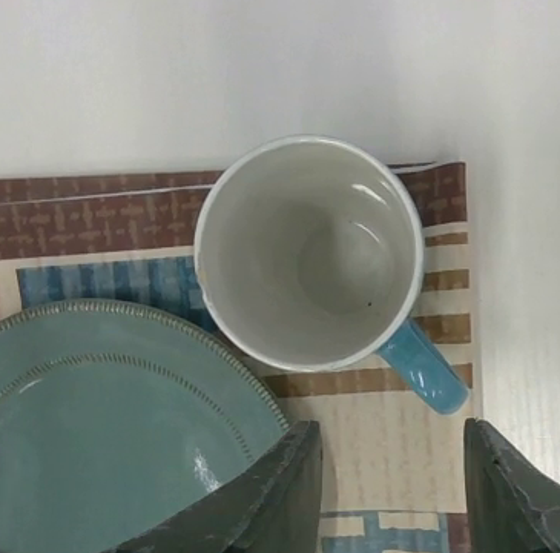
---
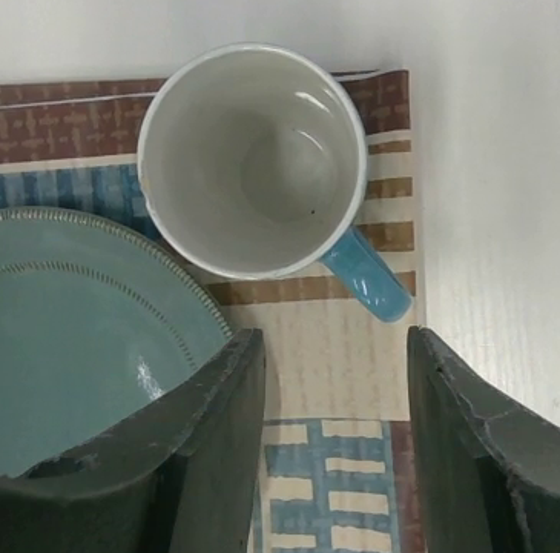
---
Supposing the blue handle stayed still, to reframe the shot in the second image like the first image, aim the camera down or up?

Up.

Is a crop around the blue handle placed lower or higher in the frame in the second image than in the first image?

Higher.

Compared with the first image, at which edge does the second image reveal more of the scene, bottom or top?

Bottom.

